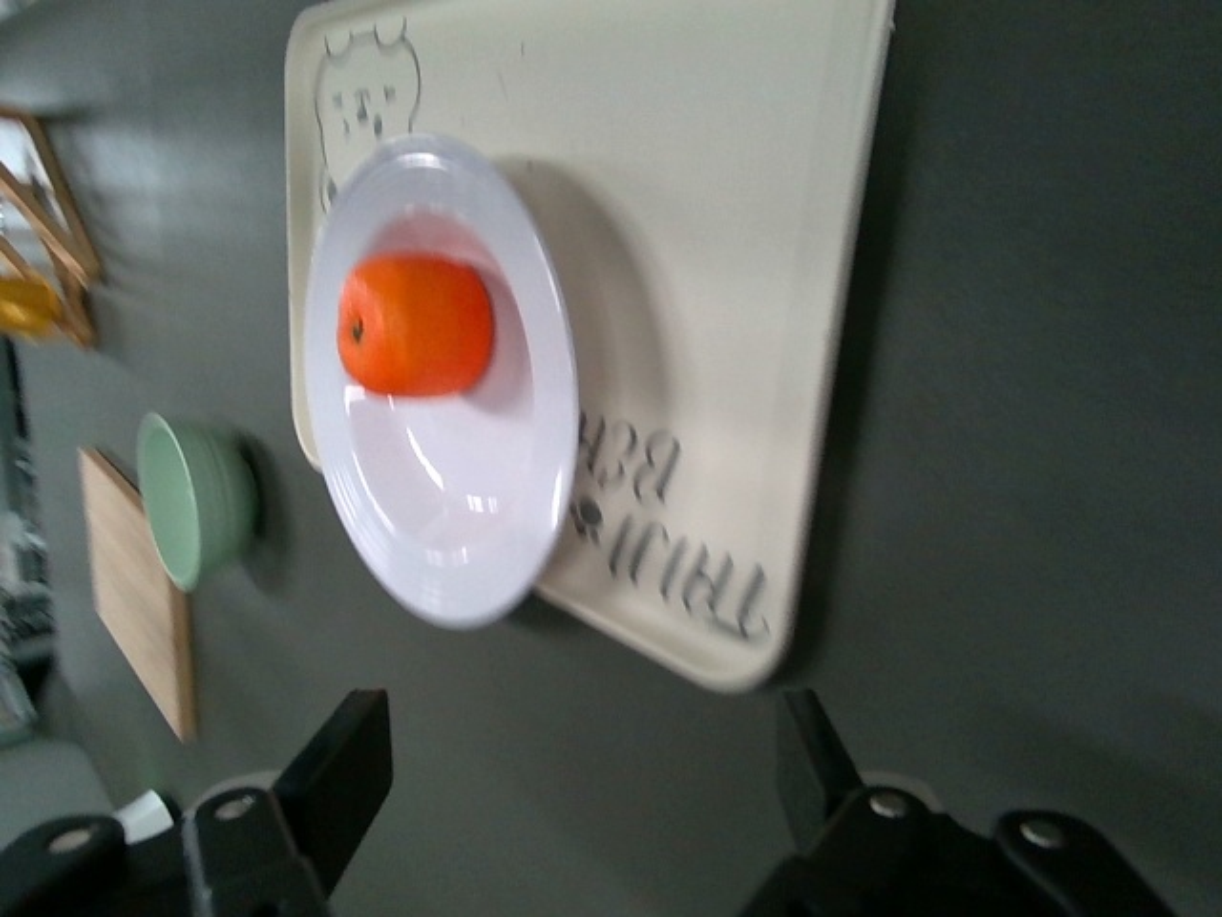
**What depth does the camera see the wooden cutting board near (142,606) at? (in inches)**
Looks like 33.4 inches.

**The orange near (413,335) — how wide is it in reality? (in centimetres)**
6.6 centimetres wide.

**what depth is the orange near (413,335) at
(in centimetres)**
31.2 centimetres.

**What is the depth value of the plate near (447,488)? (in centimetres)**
The camera is 38.2 centimetres from the plate near (447,488).

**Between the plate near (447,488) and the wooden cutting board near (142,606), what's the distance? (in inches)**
Estimated: 26.5 inches.

